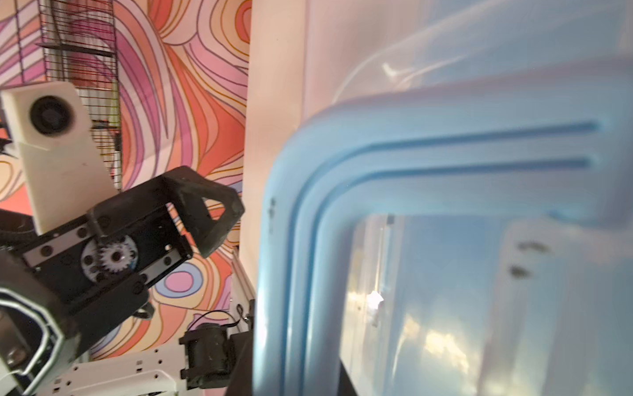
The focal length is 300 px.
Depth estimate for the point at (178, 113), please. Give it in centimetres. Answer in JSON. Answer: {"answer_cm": 65.9}
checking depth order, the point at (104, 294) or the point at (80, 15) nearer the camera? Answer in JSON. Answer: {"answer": "point at (104, 294)"}
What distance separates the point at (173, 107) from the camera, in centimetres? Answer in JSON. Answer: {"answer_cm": 65.2}
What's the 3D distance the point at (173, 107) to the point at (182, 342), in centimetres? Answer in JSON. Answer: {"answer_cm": 47.1}
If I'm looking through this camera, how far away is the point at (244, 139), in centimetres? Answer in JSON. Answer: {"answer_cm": 75.4}
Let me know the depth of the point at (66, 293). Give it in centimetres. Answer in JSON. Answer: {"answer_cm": 17.0}
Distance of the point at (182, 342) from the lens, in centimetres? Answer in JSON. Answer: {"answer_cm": 47.4}
